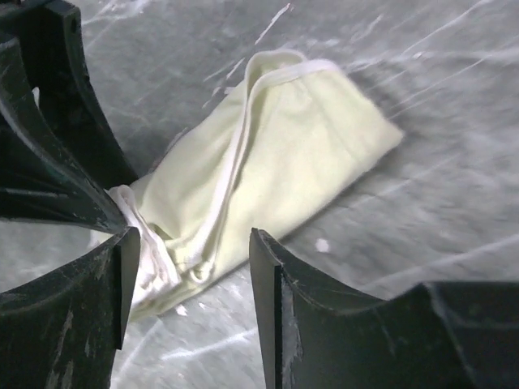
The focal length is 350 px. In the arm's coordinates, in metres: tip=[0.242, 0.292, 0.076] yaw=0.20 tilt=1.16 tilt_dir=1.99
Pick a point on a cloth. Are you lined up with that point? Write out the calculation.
Cloth: at (280, 154)
Spot straight below the gripper: (248, 247)
Error right in the image: about 0.026 m
Error up in the image: about 0.048 m
Image right, in the arm's axes = (cos(yaw), sin(yaw)) = (cos(0.20), sin(0.20)) = (0.980, 0.199)
Image up, in the arm's axes = (-sin(yaw), cos(yaw)) = (-0.199, 0.980)
Move = error right * image right + error up * image up = 0.026 * (0.980, 0.199) + 0.048 * (-0.199, 0.980) = (0.016, 0.052) m
Target = tip + move = (0.242, 0.292) + (0.016, 0.052) = (0.258, 0.344) m
Length of the move = sqrt(0.016^2 + 0.052^2) = 0.054 m
Lined up (within 0.02 m)? 0.054 >= 0.02, so no
